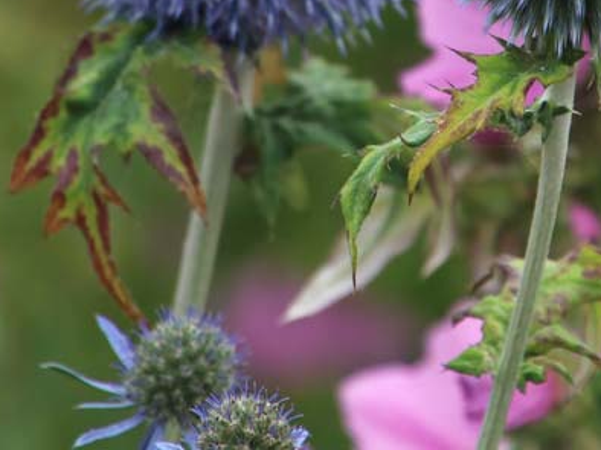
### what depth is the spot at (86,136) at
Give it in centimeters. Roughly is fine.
28

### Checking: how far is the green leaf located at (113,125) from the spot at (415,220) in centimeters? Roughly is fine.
4

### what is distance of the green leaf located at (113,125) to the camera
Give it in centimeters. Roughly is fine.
28

